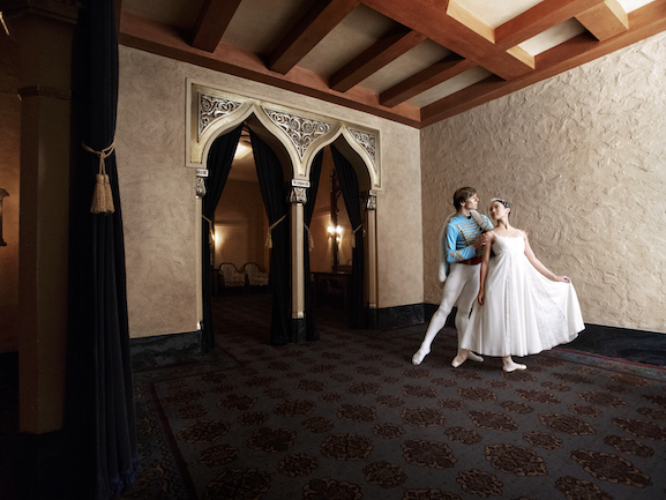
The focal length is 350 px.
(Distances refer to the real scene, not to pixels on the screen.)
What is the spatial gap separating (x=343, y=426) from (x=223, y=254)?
9.56 m

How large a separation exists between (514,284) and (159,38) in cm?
427

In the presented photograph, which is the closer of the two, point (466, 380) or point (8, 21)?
point (8, 21)

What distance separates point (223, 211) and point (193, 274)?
763cm

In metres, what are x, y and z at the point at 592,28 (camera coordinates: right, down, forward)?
(2.68, -2.29, 3.63)

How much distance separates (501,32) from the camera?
150 inches

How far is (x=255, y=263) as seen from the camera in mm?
11243

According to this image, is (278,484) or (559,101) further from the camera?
(559,101)

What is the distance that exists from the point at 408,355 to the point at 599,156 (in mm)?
3142

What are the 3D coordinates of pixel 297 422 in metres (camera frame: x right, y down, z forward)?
(-0.24, 1.14, 2.29)

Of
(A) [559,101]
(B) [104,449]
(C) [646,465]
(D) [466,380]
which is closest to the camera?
(B) [104,449]

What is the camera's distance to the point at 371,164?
541cm

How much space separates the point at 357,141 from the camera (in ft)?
17.3

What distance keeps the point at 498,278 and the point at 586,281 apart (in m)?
1.67

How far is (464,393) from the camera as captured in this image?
2768 millimetres

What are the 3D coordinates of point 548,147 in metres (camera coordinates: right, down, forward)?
(2.72, -1.30, 4.43)

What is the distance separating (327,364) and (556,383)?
205 centimetres

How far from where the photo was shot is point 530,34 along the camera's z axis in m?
3.68

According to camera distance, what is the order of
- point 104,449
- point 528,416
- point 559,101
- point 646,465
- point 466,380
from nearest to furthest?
point 104,449 → point 646,465 → point 528,416 → point 466,380 → point 559,101

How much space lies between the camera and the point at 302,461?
1.84m

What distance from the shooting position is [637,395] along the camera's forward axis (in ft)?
9.03

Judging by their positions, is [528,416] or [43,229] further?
[528,416]

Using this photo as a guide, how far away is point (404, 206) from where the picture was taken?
19.0 feet
